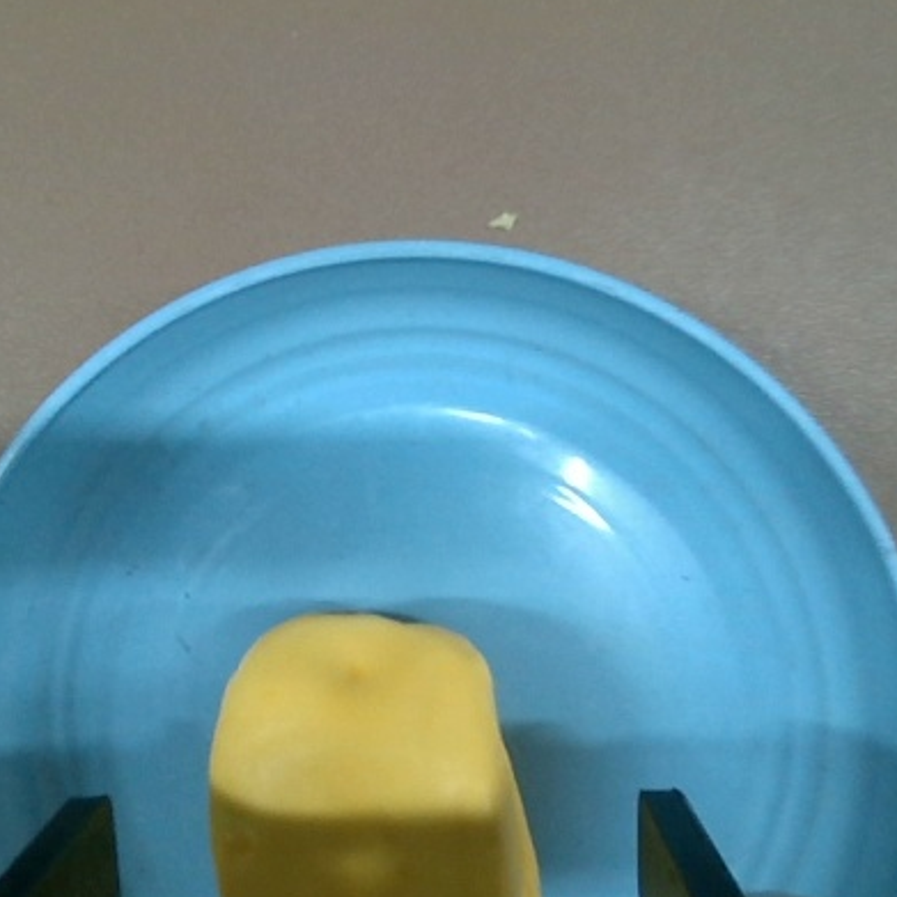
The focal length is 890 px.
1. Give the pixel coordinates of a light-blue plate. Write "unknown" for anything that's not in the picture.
661,489
